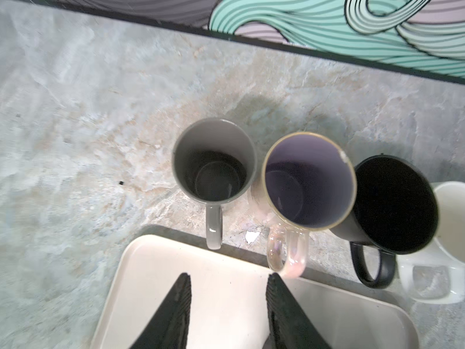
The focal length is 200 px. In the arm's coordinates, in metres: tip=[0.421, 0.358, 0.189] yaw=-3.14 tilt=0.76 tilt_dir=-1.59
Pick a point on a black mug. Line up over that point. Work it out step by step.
Black mug: pixel (399, 211)
Spot straight below the gripper: (223, 254)
Gap right in the image ≈ 0.193 m
Gap up in the image ≈ 0.048 m
Image right, in the arm's axes = (cos(yaw), sin(yaw)) = (cos(-3.14), sin(-3.14)) = (-1.000, -0.002)
Image up, in the arm's axes = (-sin(yaw), cos(yaw)) = (0.002, -1.000)
Move = gap right · image right + gap up · image up = 0.193 · (-1.000, -0.002) + 0.048 · (0.002, -1.000) = (-0.193, -0.048) m
New position = tip + move = (0.421, 0.358) + (-0.193, -0.048) = (0.228, 0.310) m
Length of the move = √((-0.193)² + (-0.048)²) = 0.199 m
Lined up before the move (within 0.02 m)? 0.199 ≥ 0.02, so no
